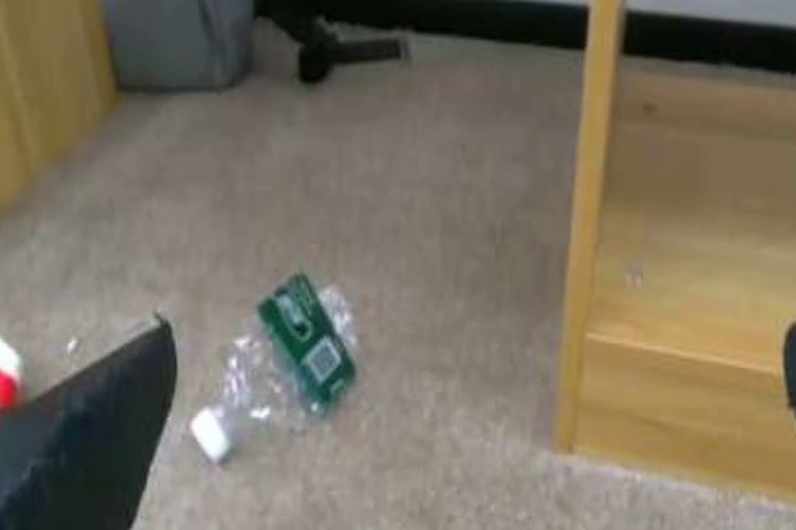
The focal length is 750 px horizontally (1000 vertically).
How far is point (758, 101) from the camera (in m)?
0.77
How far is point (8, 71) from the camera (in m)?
0.85
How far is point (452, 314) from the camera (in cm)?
71.2
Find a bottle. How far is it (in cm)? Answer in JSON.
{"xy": [289, 368], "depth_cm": 62.0}
